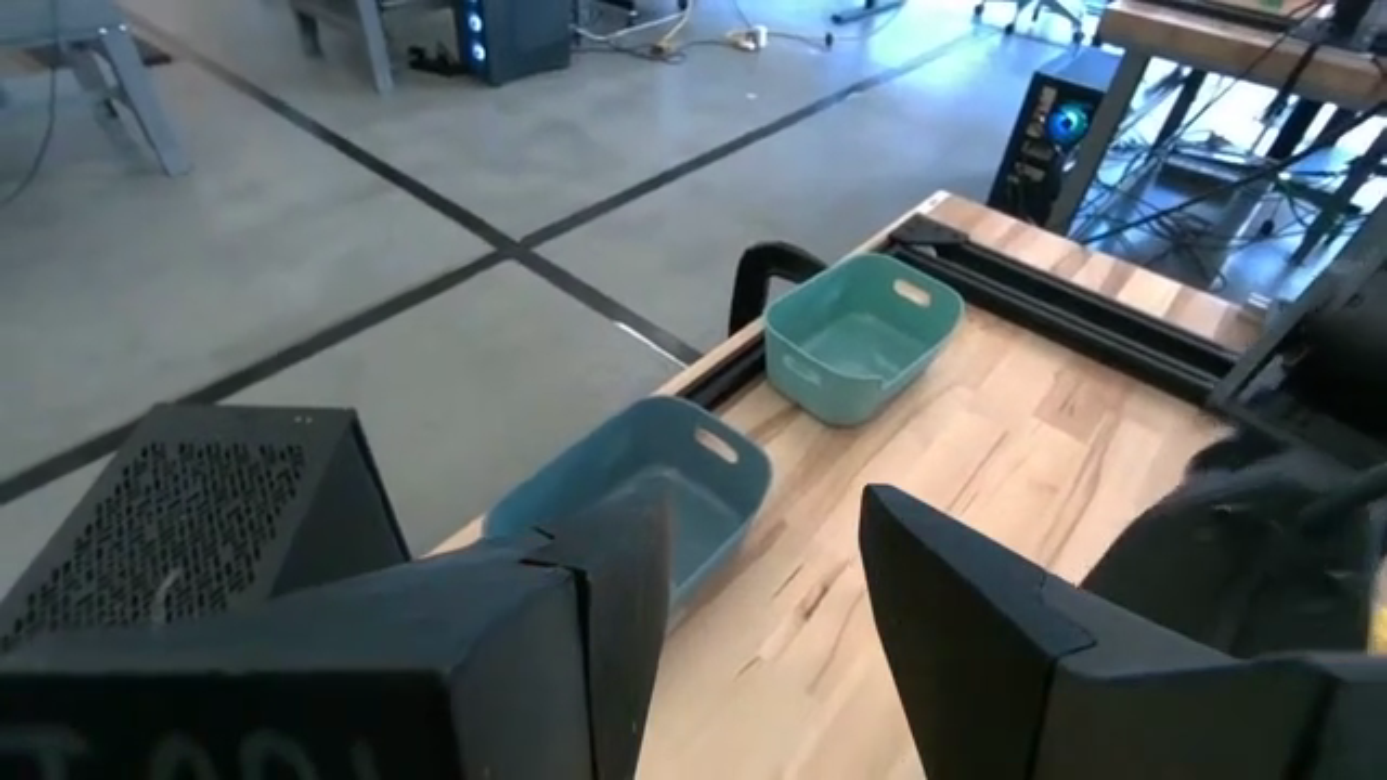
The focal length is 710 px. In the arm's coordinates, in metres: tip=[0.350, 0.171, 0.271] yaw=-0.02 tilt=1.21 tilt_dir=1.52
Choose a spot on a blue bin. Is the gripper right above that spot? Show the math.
Blue bin: at (662, 447)
Where the gripper would land: below the picture
Error right in the picture ≈ -0.016 m
Error up in the picture ≈ 0.260 m
Picture right, in the arm's axes = (cos(yaw), sin(yaw)) = (cos(-0.02), sin(-0.02)) = (1.000, -0.020)
Picture up, in the arm's axes = (-sin(yaw), cos(yaw)) = (0.020, 1.000)
Move = error right × picture right + error up × picture up = -0.016 × (1.000, -0.020) + 0.260 × (0.020, 1.000) = (-0.011, 0.260) m
New position = tip + move = (0.350, 0.171) + (-0.011, 0.260) = (0.339, 0.431) m
Distance to move = √((-0.011)² + 0.260²) = 0.260 m
Lined up (within 0.02 m)? 0.260 ≥ 0.02, so no
